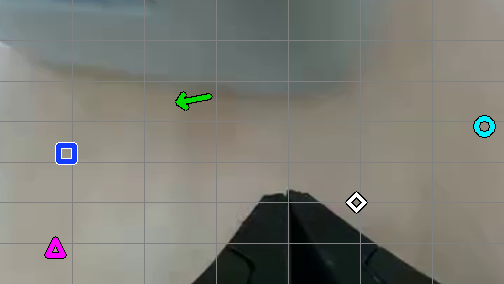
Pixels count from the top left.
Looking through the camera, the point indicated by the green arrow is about 13.7 cm away.
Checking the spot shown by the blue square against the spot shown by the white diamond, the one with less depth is the spot shown by the white diamond.
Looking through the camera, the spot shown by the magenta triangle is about 13.2 cm away.
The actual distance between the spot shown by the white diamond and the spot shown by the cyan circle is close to 3.7 cm.
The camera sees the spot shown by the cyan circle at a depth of 11.5 cm.
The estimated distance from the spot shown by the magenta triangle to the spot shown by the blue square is 2.9 cm.
